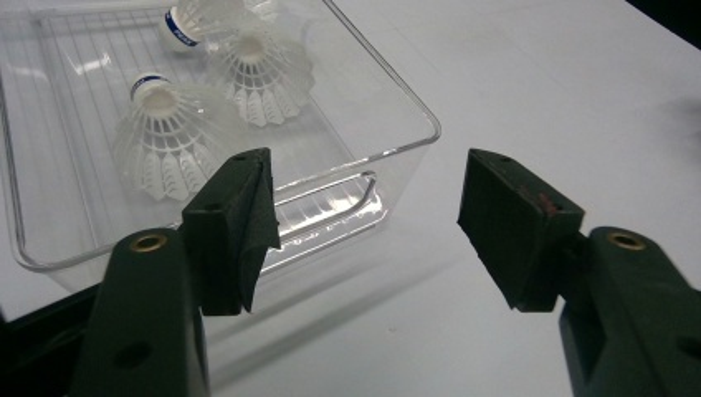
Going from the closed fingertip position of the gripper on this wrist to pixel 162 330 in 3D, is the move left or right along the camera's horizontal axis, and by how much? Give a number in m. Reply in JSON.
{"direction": "left", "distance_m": 0.033}

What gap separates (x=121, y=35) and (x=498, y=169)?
11.46 inches

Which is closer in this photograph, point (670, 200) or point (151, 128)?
point (151, 128)

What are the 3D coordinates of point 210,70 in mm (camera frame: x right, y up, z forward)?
(-97, 89, 248)

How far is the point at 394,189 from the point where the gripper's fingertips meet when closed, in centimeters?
8.0

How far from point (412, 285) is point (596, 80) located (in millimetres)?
328

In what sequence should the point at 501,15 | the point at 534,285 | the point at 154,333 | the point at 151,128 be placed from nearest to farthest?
the point at 154,333 → the point at 534,285 → the point at 151,128 → the point at 501,15

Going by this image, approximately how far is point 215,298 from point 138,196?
147 millimetres

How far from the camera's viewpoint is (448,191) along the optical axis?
0.24m

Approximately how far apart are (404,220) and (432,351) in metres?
0.08

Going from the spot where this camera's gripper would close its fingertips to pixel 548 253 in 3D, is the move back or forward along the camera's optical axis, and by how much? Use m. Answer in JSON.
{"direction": "back", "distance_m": 0.029}

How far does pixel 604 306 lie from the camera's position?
0.207 ft

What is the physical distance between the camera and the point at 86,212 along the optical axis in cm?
18.6

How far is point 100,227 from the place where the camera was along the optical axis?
18.3 cm

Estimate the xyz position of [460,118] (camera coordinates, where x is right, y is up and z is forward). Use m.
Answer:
(0.089, 0.066, 0.291)

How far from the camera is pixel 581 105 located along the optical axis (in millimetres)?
339

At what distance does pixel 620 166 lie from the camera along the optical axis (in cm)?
30.0

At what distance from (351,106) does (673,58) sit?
43.4 centimetres

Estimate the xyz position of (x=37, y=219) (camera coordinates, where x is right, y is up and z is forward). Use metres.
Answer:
(-0.158, -0.010, 0.179)

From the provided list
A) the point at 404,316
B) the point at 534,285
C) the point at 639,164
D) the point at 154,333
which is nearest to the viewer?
the point at 154,333

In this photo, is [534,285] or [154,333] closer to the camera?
[154,333]

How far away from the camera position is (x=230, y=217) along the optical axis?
0.08 metres

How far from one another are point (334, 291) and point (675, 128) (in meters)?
0.38

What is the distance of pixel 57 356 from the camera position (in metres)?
0.06

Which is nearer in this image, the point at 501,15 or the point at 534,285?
the point at 534,285

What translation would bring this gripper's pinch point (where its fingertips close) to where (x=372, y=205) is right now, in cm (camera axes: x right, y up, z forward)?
(0.7, -0.8, 8.2)

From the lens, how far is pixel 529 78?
13.63 inches
